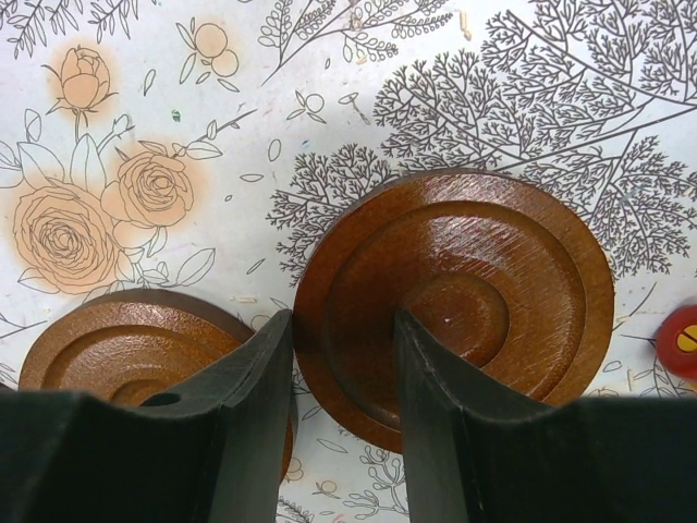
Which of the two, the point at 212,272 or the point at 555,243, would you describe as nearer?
the point at 555,243

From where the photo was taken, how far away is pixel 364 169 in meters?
0.142

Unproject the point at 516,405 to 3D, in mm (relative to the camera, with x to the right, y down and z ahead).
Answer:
(28, 23, 71)

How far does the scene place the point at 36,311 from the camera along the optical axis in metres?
0.166

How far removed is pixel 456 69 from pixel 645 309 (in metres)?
0.109

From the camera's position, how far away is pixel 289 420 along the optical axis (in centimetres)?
16.2

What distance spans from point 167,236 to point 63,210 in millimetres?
38

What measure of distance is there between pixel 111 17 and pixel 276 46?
5.1cm

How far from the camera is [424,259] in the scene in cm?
14.2

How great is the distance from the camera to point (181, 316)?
0.496 ft

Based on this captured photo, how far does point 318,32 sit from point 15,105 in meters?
0.103

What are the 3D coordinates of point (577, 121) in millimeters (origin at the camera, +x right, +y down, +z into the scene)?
(72, -46, 134)

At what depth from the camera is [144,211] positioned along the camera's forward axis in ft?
0.494

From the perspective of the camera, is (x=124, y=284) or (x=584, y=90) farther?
(x=124, y=284)

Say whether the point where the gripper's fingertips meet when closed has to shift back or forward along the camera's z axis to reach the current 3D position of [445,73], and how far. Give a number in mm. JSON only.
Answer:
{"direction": "back", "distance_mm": 18}

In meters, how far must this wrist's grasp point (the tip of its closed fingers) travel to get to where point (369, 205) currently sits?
0.042

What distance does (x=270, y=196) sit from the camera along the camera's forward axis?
0.146 metres

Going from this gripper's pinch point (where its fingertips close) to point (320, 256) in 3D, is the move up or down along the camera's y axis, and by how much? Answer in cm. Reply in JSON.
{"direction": "up", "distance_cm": 2.2}

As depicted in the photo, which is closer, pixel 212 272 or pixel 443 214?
pixel 443 214

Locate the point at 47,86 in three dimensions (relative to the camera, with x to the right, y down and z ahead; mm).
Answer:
(-98, -59, 138)

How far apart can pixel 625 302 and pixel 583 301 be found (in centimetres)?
2.4

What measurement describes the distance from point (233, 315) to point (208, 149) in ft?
0.200

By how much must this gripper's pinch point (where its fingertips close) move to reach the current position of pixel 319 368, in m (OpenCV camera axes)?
(-0.009, 0.018, 0.007)

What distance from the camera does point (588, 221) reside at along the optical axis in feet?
0.472

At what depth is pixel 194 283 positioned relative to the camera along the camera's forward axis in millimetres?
159
